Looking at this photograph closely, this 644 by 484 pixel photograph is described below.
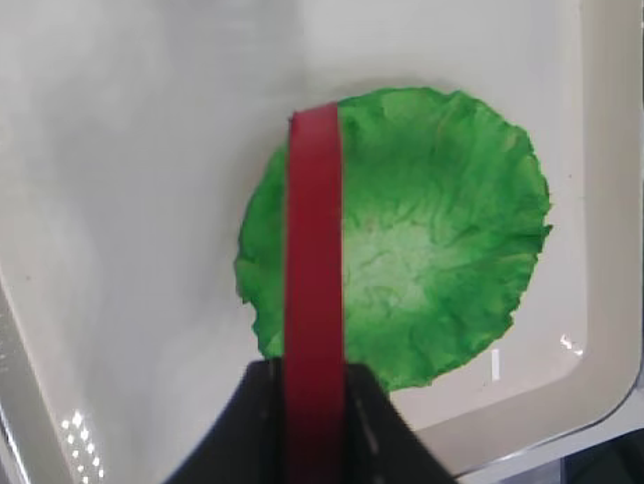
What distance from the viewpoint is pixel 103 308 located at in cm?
24.5

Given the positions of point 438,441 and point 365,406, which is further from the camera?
point 438,441

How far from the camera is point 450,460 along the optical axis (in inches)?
11.65

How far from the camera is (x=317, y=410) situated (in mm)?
96

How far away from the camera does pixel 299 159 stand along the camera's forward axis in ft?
0.344

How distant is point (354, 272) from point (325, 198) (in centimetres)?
15.2

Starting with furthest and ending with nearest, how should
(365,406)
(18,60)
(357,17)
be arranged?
1. (357,17)
2. (18,60)
3. (365,406)

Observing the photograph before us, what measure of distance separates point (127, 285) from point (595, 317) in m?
0.206

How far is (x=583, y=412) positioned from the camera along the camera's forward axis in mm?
311

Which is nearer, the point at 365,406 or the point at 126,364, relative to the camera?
the point at 365,406

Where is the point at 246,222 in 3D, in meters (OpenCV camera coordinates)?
(-0.026, -0.007, 0.228)

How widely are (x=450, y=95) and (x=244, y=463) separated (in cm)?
17.9

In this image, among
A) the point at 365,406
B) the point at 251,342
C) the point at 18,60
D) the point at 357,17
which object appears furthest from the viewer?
the point at 251,342

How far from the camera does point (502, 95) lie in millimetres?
266

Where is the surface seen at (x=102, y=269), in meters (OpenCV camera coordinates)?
(-0.078, 0.010, 0.241)

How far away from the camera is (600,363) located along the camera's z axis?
317 millimetres

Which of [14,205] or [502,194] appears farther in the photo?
[502,194]

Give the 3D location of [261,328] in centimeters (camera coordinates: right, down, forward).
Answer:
(-2.1, 3.1, 24.1)

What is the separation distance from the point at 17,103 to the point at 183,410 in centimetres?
12.9

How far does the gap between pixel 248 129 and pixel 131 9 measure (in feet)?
0.178

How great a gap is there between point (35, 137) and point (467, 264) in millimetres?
162

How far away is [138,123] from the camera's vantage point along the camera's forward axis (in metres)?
0.228

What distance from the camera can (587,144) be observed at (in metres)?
0.285
